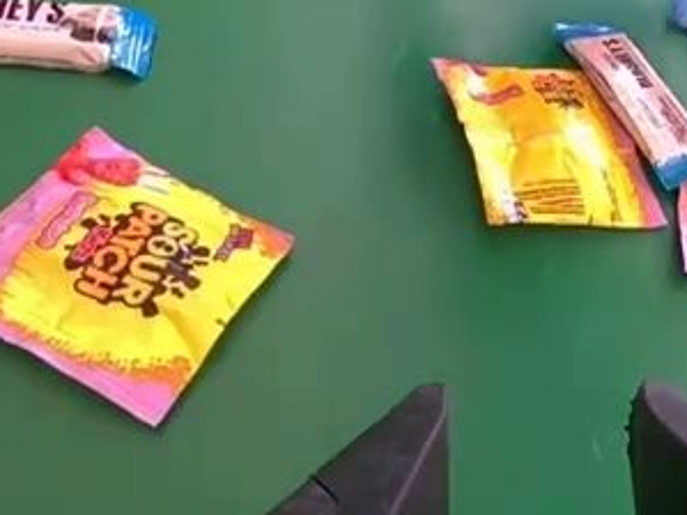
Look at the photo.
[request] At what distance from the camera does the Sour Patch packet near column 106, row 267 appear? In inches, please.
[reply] About 9.4 in
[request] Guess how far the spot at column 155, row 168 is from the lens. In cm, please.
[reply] About 27.2 cm
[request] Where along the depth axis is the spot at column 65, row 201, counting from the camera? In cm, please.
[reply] About 25.3 cm
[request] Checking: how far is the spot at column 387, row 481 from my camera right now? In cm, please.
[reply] About 7.1 cm
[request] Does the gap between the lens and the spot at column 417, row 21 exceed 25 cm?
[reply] Yes
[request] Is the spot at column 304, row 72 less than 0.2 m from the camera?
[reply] No
